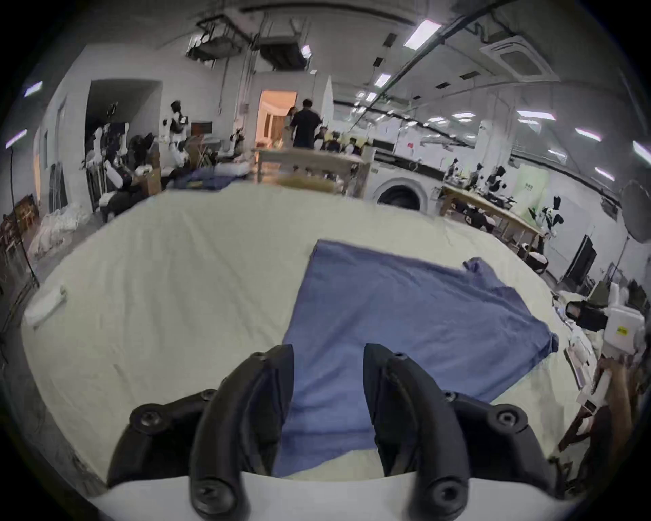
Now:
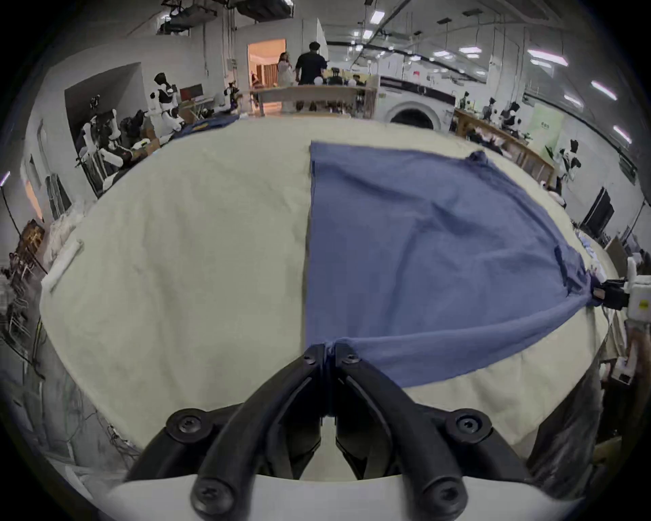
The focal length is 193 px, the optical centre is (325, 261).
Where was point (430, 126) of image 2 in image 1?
[417, 204]
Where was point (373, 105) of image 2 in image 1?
[365, 178]
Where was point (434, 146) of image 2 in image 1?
[418, 237]
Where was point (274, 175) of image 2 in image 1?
[251, 288]
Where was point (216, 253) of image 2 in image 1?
[194, 378]
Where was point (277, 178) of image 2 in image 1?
[254, 293]
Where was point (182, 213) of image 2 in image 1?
[162, 314]
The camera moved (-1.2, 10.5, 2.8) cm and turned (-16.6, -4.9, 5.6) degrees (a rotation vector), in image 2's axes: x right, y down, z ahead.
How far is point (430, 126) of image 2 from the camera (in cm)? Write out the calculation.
Match in image 1: (417, 204)
Lens distortion: too large to triangulate
Depth: about 105.0 cm
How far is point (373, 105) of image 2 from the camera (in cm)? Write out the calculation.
Match in image 1: (365, 178)
Lens distortion: too large to triangulate
Depth: about 100.5 cm
